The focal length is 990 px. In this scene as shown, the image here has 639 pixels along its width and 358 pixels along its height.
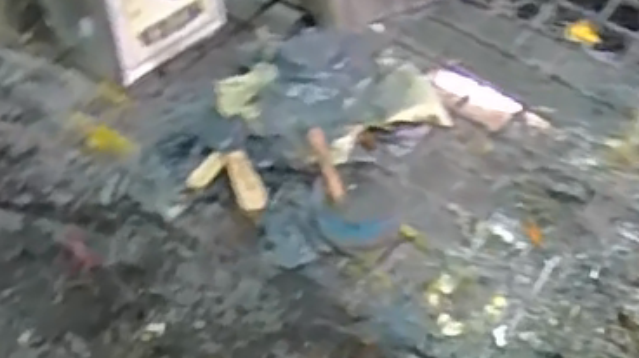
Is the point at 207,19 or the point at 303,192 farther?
the point at 207,19

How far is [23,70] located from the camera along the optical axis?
3.425 feet

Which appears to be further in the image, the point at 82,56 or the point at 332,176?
the point at 82,56

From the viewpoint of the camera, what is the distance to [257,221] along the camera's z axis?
883 mm

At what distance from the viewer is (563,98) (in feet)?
3.27

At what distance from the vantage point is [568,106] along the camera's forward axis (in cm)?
99.3

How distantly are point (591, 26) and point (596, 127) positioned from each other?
0.474ft

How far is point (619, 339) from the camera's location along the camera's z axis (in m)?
0.79

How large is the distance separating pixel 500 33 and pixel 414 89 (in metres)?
0.15

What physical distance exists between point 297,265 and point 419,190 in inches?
5.07

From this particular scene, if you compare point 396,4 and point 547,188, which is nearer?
point 547,188

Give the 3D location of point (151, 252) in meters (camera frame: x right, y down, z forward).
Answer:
(-0.174, 0.077, 1.047)

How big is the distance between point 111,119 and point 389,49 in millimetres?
300

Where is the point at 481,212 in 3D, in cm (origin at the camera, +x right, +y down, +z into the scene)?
(15.0, 3.1, 90.3)

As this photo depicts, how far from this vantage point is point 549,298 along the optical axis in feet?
2.76

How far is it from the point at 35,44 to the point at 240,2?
22.1 cm

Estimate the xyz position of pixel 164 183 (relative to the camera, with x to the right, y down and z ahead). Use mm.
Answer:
(-145, 4, 944)

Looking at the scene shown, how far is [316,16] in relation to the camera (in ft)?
3.44

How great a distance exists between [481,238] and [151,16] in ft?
1.29

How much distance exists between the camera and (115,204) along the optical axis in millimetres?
1876

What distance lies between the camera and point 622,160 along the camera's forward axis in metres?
0.94
